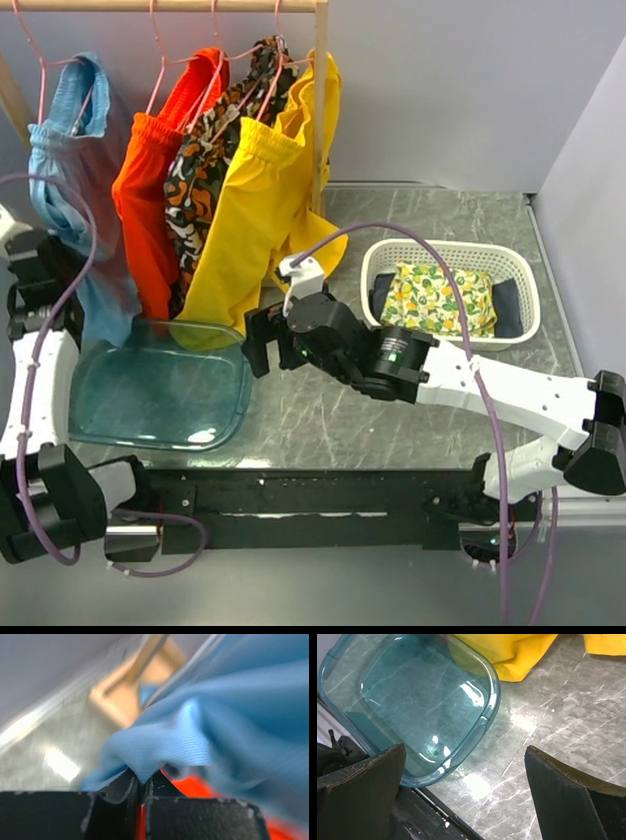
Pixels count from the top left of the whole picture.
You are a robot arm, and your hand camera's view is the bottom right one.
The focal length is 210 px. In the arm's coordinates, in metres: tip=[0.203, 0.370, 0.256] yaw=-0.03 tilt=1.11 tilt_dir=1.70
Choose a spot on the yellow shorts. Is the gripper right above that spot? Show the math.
Yellow shorts: pixel (520, 634)
Spot straight below the gripper: (509, 761)
Gap right in the image: about 0.034 m
Gap up in the image: about 0.208 m
Image right, in the arm's axes = (cos(yaw), sin(yaw)) = (cos(-0.03), sin(-0.03)) = (1.000, -0.030)
Image up, in the arm's axes = (-sin(yaw), cos(yaw)) = (0.030, 1.000)
Move = gap right * image right + gap up * image up = 0.034 * (1.000, -0.030) + 0.208 * (0.030, 1.000) = (0.040, 0.207) m
New position = tip + move = (0.203, 0.370) + (0.040, 0.207) = (0.243, 0.577) m
Length of the move = sqrt(0.040^2 + 0.207^2) = 0.211 m
Lined up (within 0.02 m)? 0.211 >= 0.02, so no
